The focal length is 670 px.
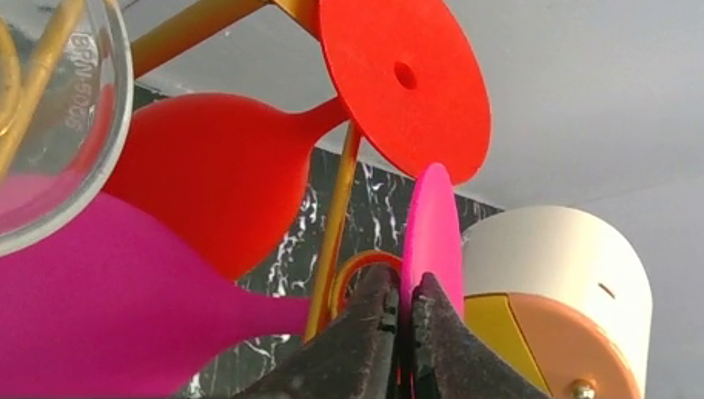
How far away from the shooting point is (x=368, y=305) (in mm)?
110

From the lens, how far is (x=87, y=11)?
123 millimetres

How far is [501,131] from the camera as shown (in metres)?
0.737

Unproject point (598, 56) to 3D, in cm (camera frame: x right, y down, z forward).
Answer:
(22.5, -13.1, 58.9)

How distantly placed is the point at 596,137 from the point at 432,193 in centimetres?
68.4

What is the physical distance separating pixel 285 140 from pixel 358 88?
0.218ft

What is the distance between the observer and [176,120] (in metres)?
0.250

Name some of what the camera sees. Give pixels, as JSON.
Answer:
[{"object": "pink disc", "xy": [432, 234]}]

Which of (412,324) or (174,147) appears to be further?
(174,147)

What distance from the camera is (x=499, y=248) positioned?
666mm

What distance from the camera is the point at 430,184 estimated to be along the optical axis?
0.159 m

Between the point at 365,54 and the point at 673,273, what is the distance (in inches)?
35.58

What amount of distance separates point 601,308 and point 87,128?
1.823 feet

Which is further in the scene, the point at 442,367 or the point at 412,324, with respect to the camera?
the point at 412,324

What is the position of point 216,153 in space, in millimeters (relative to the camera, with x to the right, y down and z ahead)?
(-47, -16, 242)

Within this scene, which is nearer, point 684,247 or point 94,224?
point 94,224

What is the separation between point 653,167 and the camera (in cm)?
89.5

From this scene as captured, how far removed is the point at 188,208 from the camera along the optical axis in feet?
0.786
